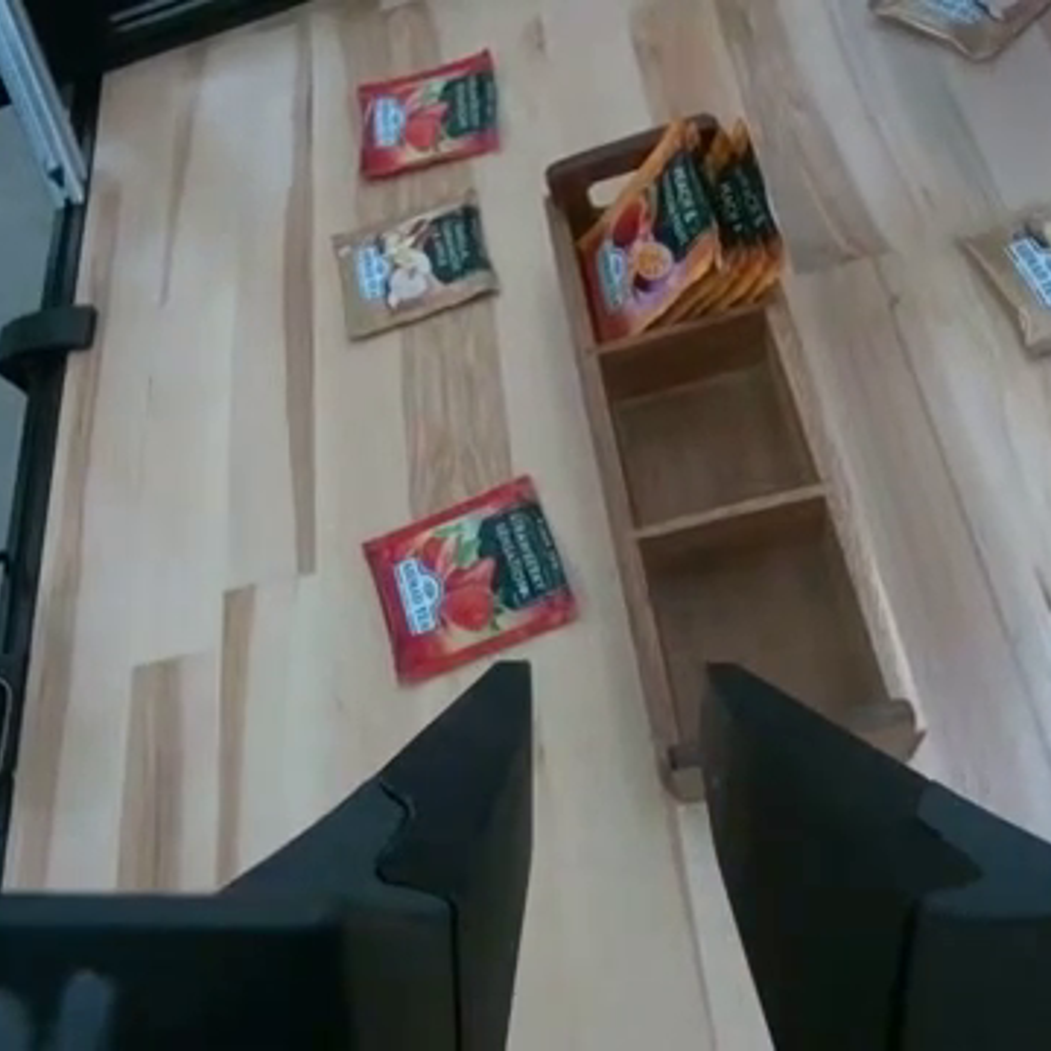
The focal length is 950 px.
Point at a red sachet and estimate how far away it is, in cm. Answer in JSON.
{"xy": [468, 567], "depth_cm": 38.0}
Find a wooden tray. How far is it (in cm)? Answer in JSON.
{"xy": [740, 564], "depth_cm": 34.4}
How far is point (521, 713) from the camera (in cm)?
9.1
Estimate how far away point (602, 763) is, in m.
0.339
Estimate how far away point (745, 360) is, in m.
0.370
